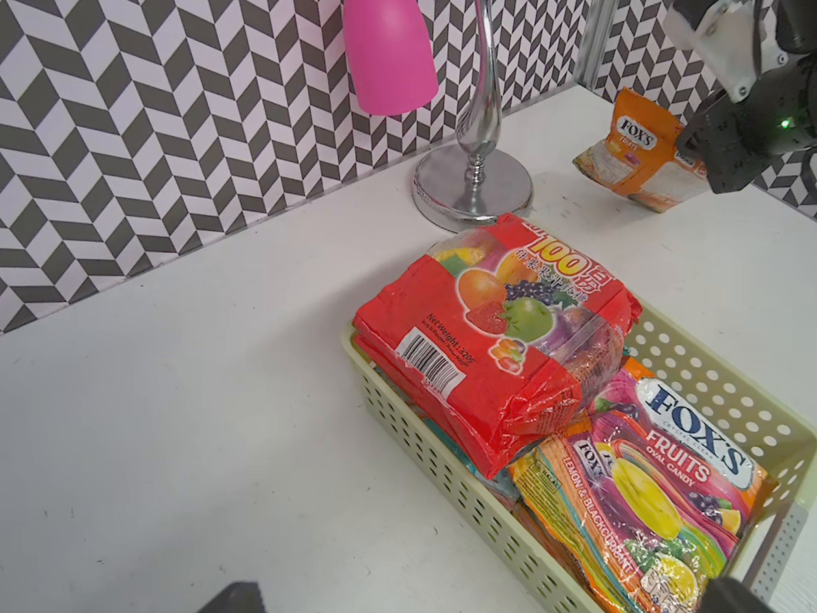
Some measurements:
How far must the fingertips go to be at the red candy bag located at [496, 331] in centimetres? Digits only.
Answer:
22.3
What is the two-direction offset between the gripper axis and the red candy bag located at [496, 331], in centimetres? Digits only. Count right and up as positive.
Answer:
(2.9, -5.6)
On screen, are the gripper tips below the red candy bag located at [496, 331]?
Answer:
yes
